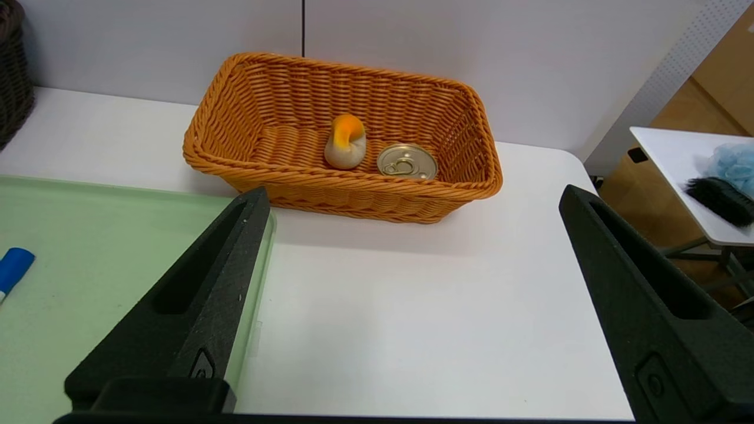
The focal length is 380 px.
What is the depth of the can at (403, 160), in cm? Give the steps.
Real size ≈ 6.6 cm
Edge pixels: (378, 158), (436, 163)
Size in pixels = sqrt((436 - 378)^2 + (163 - 158)^2) = 58 px
Distance = focal length * real size / size in pixels = 380 * 6.6 / 58 = 43.2 cm
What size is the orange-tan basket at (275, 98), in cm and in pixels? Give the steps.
Real size ≈ 29.6 cm
Edge pixels: (193, 118), (498, 162)
Size in pixels = sqrt((498 - 193)^2 + (162 - 118)^2) = 308 px
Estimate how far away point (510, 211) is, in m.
0.469
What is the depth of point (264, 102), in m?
0.463
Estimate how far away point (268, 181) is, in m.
0.329
